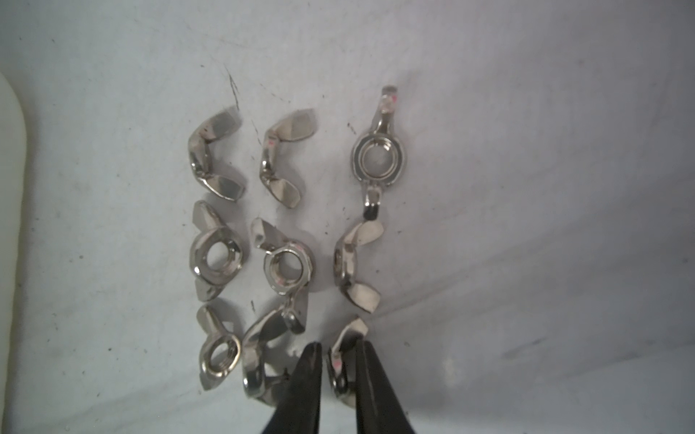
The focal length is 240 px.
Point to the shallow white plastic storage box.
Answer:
[9, 188]

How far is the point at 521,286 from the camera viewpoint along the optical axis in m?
0.088

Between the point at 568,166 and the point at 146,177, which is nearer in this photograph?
the point at 568,166

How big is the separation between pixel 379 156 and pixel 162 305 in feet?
0.372

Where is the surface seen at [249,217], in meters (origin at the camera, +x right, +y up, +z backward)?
(-0.038, 0.000, -0.102)

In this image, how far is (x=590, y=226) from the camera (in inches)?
3.30

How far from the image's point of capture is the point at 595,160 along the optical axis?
83 mm

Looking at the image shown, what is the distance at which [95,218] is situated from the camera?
11.3 cm

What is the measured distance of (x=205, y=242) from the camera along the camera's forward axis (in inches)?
3.58

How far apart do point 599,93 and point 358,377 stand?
121 mm

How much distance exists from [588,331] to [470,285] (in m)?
0.042

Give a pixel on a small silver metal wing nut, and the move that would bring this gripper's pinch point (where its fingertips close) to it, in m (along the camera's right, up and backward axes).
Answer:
(337, 369), offset (-0.002, -0.003, 0.003)

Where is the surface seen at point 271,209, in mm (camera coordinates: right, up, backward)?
(-29, 3, -101)

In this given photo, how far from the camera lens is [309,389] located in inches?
2.74

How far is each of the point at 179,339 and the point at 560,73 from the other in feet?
0.589

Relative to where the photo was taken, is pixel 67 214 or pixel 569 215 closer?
pixel 569 215

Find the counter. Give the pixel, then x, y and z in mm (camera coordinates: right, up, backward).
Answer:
[527,188], at (66, 9, -86)

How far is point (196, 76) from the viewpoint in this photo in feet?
0.340

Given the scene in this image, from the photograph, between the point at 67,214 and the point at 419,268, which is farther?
the point at 67,214

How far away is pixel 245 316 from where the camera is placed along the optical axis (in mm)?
104
